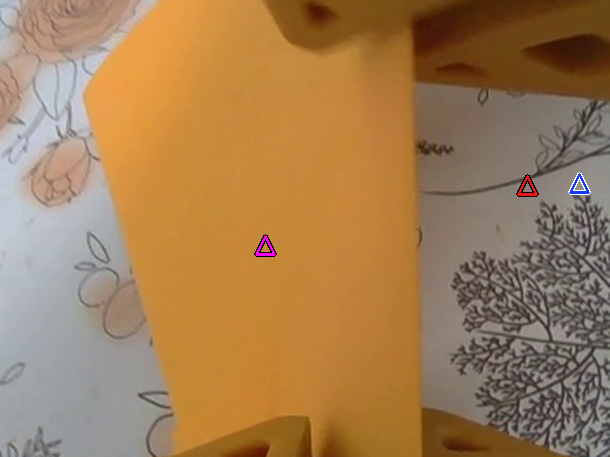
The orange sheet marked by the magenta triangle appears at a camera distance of 0.118 m.
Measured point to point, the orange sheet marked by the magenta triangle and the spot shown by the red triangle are 0.057 m apart.
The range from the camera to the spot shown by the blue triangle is 0.135 m.
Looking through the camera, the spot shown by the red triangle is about 0.138 m away.
